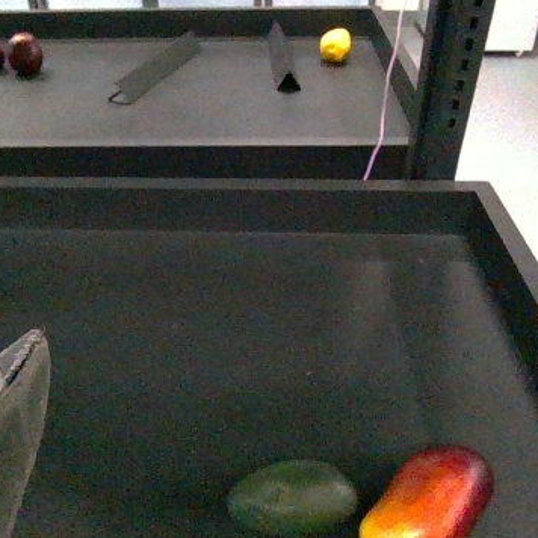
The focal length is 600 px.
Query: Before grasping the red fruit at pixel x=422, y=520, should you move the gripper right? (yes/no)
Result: yes
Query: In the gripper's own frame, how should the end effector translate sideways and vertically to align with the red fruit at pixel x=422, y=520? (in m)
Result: 0.117 m to the right / 0.330 m down
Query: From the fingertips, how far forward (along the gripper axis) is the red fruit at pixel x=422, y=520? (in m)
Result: ~0.188 m
